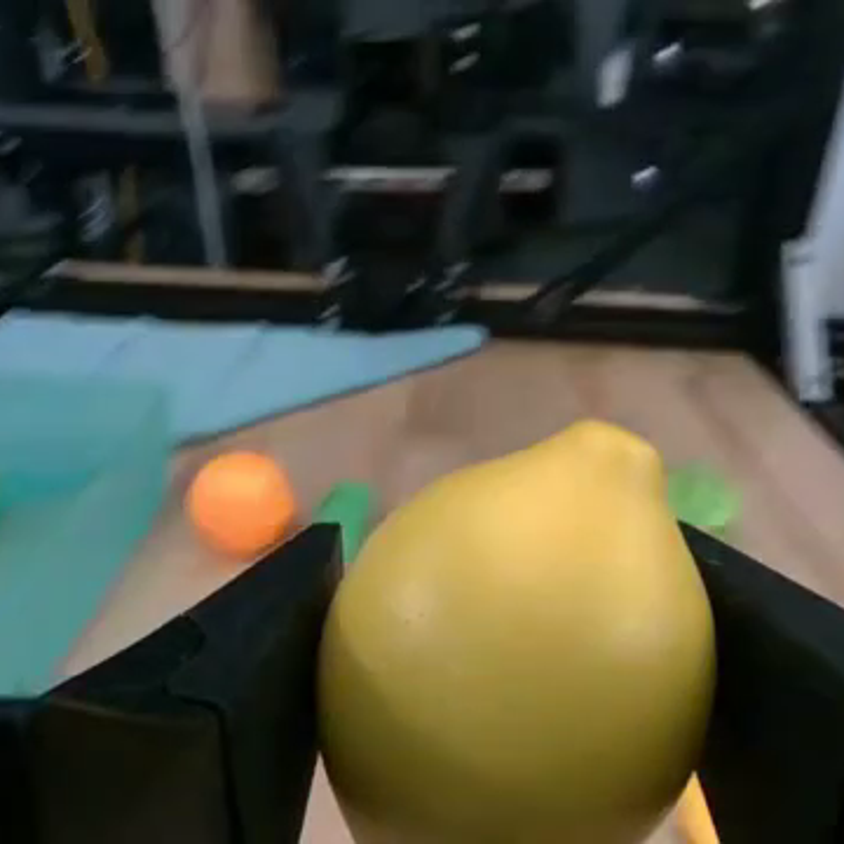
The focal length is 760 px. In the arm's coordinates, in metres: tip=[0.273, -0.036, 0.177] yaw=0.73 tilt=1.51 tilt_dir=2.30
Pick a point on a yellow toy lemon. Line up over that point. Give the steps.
Yellow toy lemon: pixel (521, 634)
Spot straight below the gripper: below the picture
Gap right in the picture ~ -0.002 m
Gap up in the picture ~ -0.035 m (measured in the arm's xy plane; from this camera angle, the point appears above the landing spot)
Picture right, in the arm's axes = (cos(yaw), sin(yaw)) = (cos(0.73), sin(0.73)) = (0.745, 0.667)
Picture up, in the arm's axes = (-sin(yaw), cos(yaw)) = (-0.667, 0.745)
Move = gap right * picture right + gap up * picture up = -0.002 * (0.745, 0.667) + (-0.035) * (-0.667, 0.745) = (0.022, -0.027) m
Goal = tip + move = (0.273, -0.036) + (0.022, -0.027) = (0.295, -0.063) m
Length of the move = sqrt(0.022**2 + (-0.027)**2) = 0.035 m
Lined up before moving (within 0.02 m)? 0.035 >= 0.02, so no
